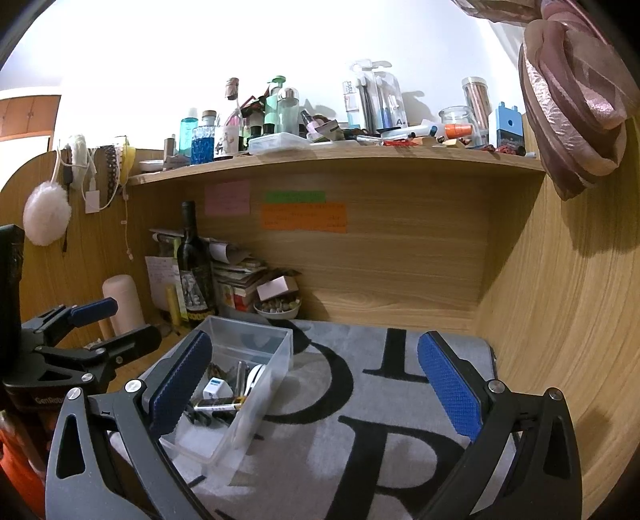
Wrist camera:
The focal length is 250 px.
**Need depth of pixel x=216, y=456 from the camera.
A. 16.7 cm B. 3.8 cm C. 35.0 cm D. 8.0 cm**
A

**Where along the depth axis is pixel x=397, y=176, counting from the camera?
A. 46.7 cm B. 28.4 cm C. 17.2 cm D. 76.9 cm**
A

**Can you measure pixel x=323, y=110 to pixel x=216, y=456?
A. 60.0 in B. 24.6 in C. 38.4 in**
B

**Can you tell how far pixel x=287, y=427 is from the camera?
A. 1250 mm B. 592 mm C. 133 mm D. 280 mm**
D

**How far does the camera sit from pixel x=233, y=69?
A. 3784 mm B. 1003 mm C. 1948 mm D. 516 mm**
D

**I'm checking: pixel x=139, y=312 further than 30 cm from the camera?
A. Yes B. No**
A

